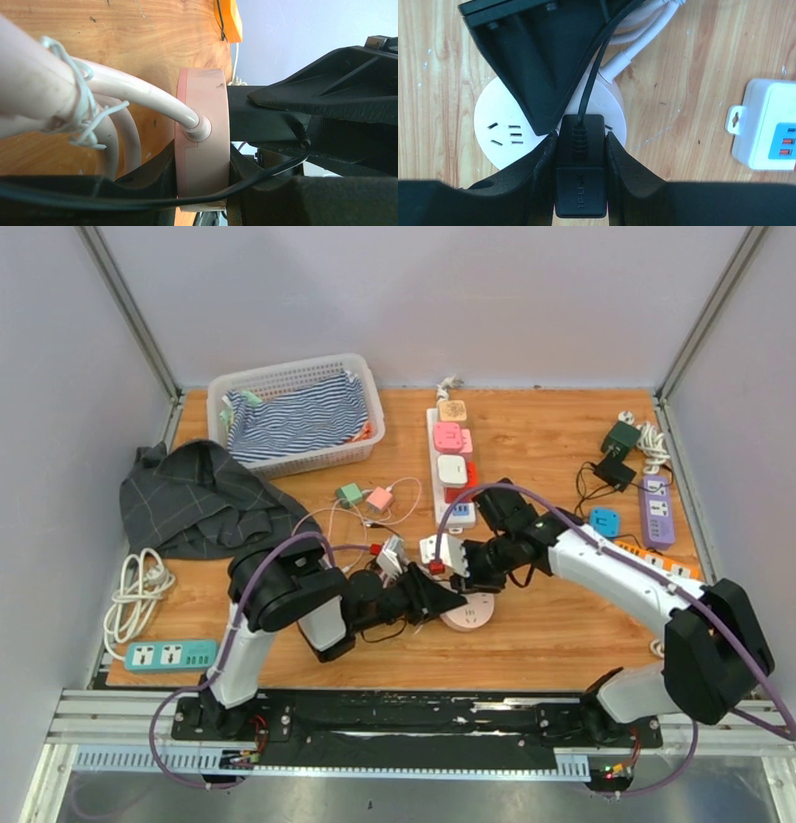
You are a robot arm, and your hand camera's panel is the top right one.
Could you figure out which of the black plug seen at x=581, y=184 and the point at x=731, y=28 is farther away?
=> the point at x=731, y=28
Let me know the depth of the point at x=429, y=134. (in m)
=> 0.208 meters
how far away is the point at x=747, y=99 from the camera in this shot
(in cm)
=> 23.1 centimeters
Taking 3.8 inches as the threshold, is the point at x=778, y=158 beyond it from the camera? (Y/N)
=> Y
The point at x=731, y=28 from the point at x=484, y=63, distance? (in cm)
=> 20.9 centimeters
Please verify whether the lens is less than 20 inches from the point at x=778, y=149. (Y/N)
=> Y
